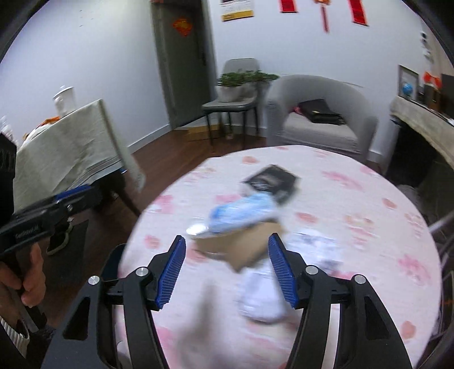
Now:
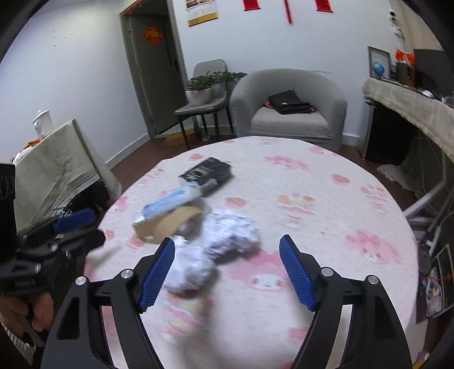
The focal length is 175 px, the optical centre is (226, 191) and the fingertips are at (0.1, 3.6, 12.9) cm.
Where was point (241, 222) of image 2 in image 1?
[329, 244]
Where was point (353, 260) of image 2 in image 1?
[402, 281]
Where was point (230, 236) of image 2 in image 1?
[324, 259]
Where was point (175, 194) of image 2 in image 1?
[257, 208]
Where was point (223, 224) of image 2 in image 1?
[314, 246]
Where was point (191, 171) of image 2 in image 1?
[257, 178]
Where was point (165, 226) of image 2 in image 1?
[245, 245]
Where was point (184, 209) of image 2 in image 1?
[268, 226]
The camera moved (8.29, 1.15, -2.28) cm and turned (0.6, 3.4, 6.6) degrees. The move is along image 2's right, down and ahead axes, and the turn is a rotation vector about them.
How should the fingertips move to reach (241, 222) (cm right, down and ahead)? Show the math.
Same point in image 1: (329, 244)
Lens distortion: too large to triangulate
Estimated depth: about 17.0 cm
Right of the camera = (x - centre x) * depth / focal length = (241 - 226) * 17.0 / 175 = 1.5 cm
Down from the camera = (y - centre y) * depth / focal length = (222 - 191) * 17.0 / 175 = 3.0 cm
From the fingertips = (right, down, depth) - fingertips = (1.5, 3.0, 17.0) - (0.1, 3.6, 12.9) = (1.4, -0.6, 4.1) cm
If I closed now, would that point be between the fingertips? no
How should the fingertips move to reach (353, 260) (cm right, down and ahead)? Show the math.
Same point in image 1: (402, 281)
Lens distortion: too large to triangulate
Estimated depth: about 13.7 cm
Right of the camera: about 13.4 cm
Down from the camera: about 7.2 cm
From the fingertips = (right, down, depth) - fingertips = (13.4, 7.2, 13.7) - (0.1, 3.6, 12.9) = (13.3, 3.6, 0.8) cm
If I closed now, would that point be between the fingertips? no
